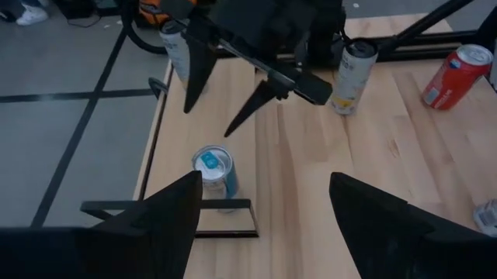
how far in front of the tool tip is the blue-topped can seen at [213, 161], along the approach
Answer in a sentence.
Only counting the approach direction, the blue-topped can seen at [213, 161] is forward of the fingertip plane by 18.5 cm.
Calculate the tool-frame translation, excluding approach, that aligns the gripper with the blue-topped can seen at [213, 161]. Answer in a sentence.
To center the blue-topped can seen at [213, 161] on the tool axis, the gripper moves 5.6 cm left and 7.3 cm down.
